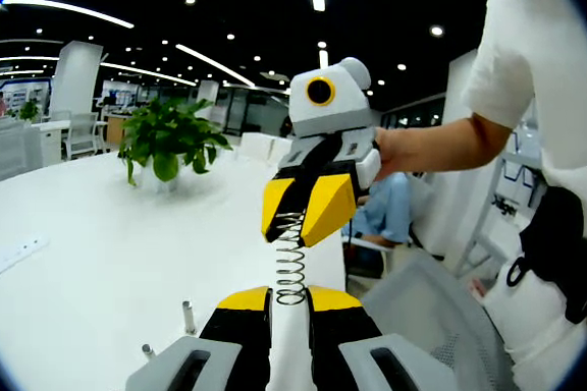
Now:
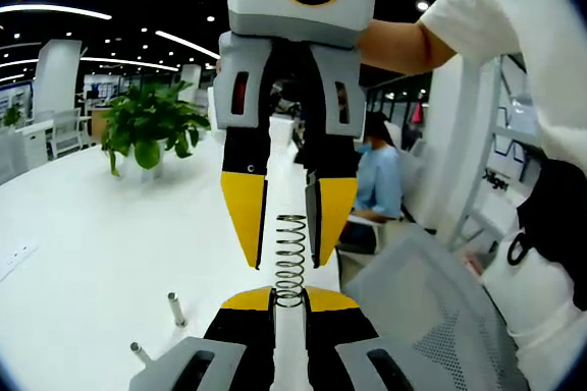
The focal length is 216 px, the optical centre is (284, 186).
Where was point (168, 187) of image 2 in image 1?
[183, 200]
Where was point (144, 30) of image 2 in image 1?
[165, 42]
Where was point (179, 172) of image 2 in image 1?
[194, 187]
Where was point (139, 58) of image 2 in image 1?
[158, 70]
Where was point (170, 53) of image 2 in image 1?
[189, 67]
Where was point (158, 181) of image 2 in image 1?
[174, 194]
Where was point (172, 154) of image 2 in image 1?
[189, 169]
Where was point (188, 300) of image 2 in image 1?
[201, 310]
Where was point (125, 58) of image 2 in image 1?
[145, 68]
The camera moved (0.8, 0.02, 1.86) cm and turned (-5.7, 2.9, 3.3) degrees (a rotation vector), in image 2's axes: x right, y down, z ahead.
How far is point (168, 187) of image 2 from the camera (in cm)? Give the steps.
Same point in image 1: (183, 200)
Lens distortion: too large to triangulate
Depth: about 56.1 cm
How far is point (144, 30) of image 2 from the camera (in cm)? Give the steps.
Same point in image 1: (165, 42)
Lens distortion: too large to triangulate
Depth: about 328.8 cm
